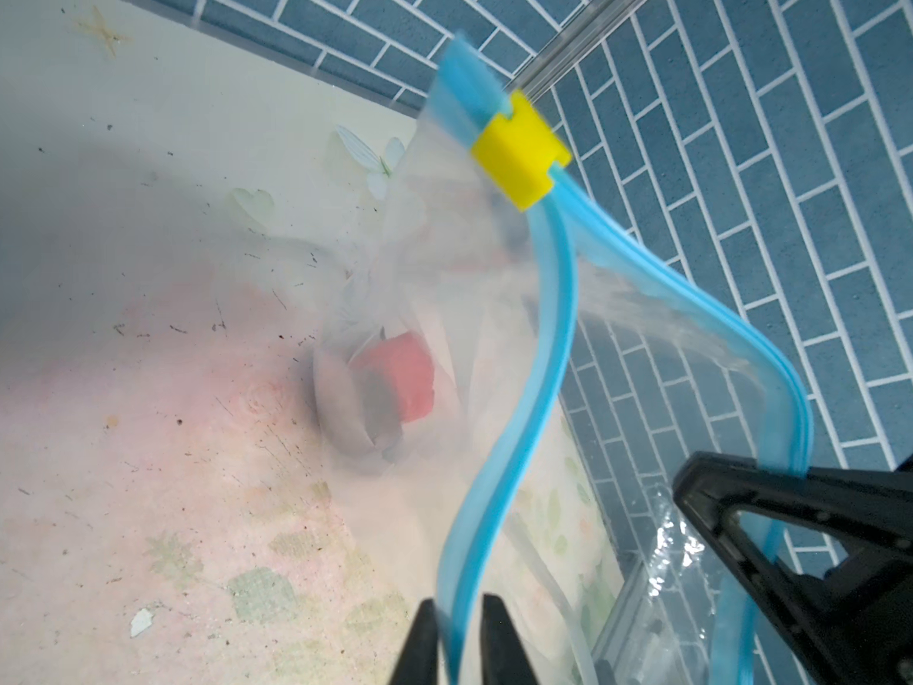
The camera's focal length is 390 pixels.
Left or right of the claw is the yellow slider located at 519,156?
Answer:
right
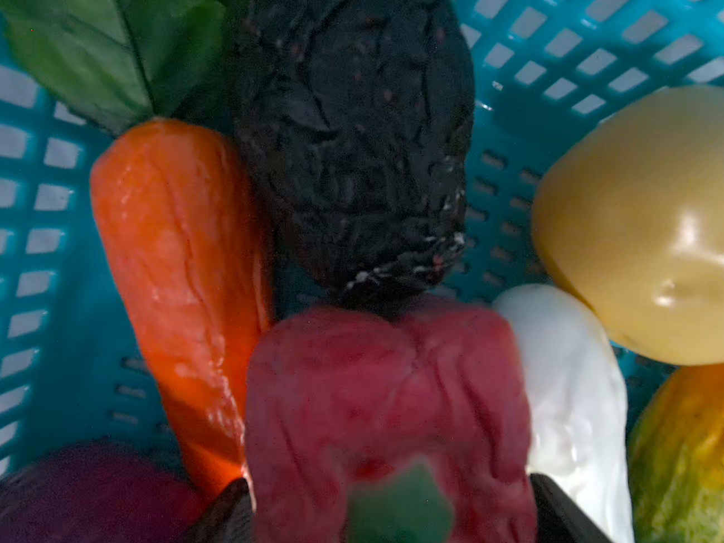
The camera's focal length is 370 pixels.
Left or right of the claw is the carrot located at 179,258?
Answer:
left
